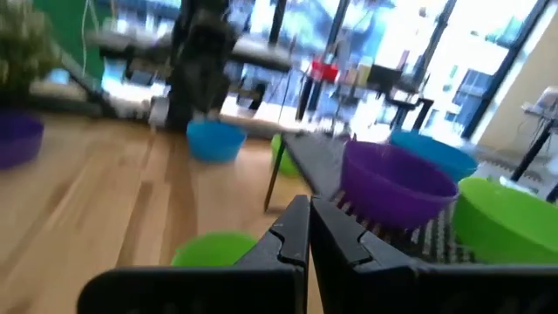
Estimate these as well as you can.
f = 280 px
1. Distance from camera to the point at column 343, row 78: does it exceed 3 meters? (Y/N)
N
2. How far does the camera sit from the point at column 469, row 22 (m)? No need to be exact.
About 3.7 meters
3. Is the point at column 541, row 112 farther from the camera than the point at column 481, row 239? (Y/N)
Y
